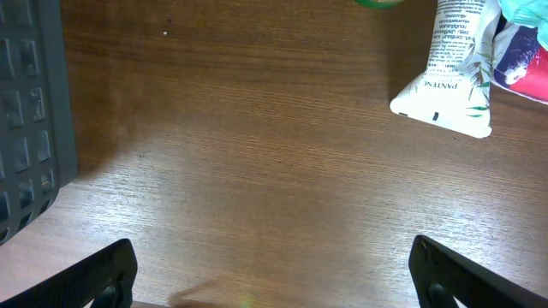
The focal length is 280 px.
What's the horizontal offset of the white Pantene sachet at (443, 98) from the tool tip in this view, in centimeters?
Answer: 12.6 centimeters right
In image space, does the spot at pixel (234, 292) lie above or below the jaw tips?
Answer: below
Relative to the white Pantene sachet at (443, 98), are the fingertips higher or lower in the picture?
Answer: lower
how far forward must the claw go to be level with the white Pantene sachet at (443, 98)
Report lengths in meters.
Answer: around 0.131 meters
